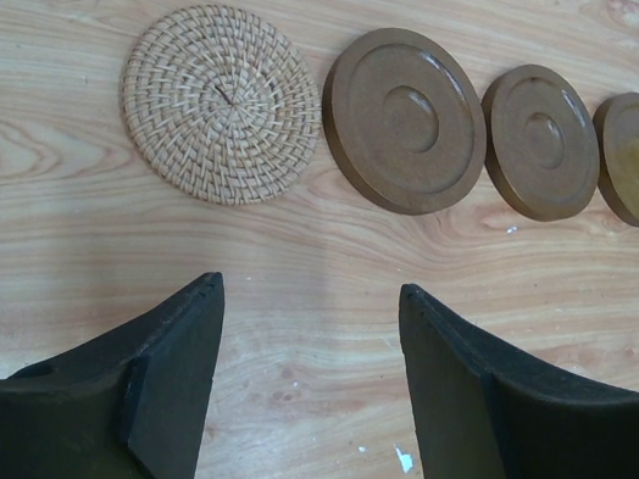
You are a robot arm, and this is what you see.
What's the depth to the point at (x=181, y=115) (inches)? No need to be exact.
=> About 9 in from the camera.
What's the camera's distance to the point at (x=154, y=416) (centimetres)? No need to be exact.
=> That's 9 cm.
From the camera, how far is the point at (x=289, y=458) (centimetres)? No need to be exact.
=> It's about 23 cm away.
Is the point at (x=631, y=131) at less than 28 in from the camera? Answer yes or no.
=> Yes.
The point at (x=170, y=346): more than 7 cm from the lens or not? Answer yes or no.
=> Yes.
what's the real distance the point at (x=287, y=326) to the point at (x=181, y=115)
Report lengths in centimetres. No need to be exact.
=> It's about 11 cm.
